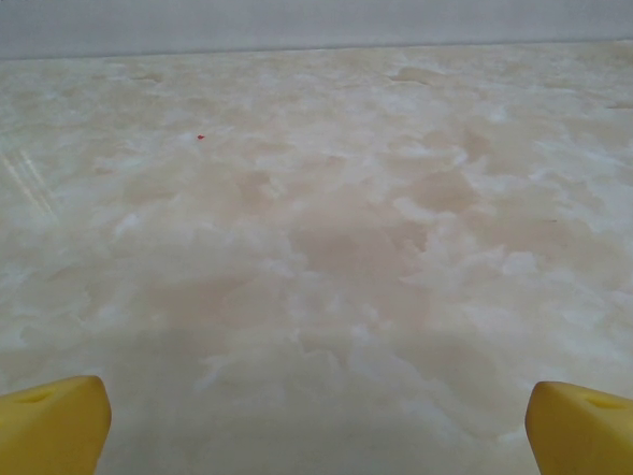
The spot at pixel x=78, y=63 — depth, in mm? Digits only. 371
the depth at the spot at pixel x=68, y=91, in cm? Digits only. 34
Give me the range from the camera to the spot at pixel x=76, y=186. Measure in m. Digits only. 0.25
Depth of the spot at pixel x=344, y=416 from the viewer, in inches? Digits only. 6
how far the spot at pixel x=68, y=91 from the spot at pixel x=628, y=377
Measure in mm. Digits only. 403
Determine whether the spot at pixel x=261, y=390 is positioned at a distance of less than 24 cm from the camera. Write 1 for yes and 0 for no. 1
